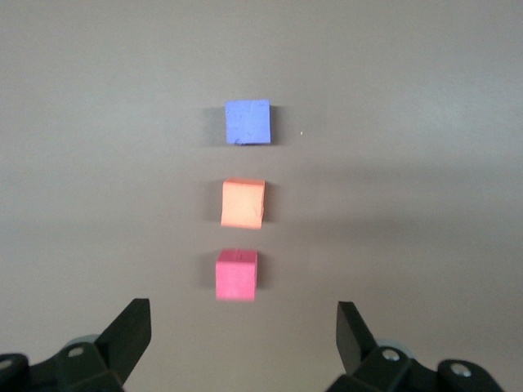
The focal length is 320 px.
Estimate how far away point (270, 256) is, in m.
0.539
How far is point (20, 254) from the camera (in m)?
0.551
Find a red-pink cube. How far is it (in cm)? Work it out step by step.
Pixel: (237, 265)
Edges: (236, 249), (236, 300)
Apparent size = 300 - 249 = 51 px
Real size: about 8.2 cm
Distance = focal length * real size / apparent size = 320 * 8.2 / 51 = 51.5 cm
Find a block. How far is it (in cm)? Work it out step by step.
Pixel: (248, 118)
Edges: (225, 122), (269, 122)
Apparent size = 269 - 225 = 44 px
Real size: about 6.0 cm
Distance = focal length * real size / apparent size = 320 * 6.0 / 44 = 43.6 cm
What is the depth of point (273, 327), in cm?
56.2
